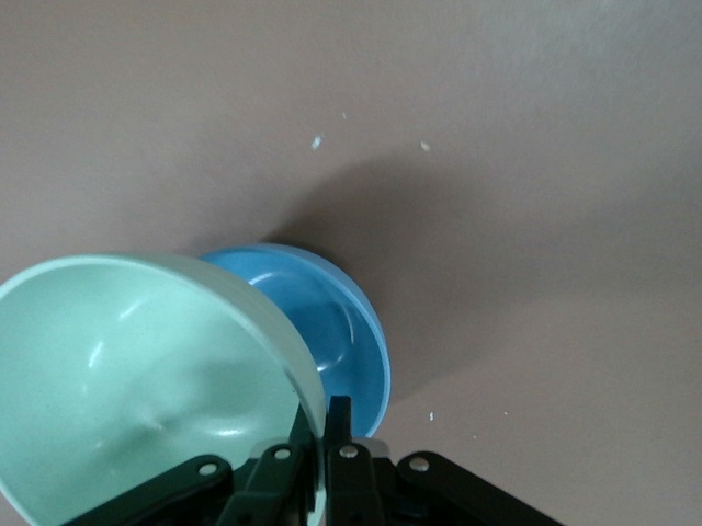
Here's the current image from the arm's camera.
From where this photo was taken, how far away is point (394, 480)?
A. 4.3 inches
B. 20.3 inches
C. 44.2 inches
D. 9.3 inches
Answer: A.
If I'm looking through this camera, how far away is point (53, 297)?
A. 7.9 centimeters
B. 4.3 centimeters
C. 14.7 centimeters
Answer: C.
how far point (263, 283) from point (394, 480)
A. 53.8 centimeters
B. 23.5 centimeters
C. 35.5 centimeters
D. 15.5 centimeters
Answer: D.
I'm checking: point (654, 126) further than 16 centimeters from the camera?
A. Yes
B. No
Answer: A.
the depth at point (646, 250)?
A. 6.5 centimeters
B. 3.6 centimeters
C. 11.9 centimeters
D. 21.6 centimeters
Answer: D.
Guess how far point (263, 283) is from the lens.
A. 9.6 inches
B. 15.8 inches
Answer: A.
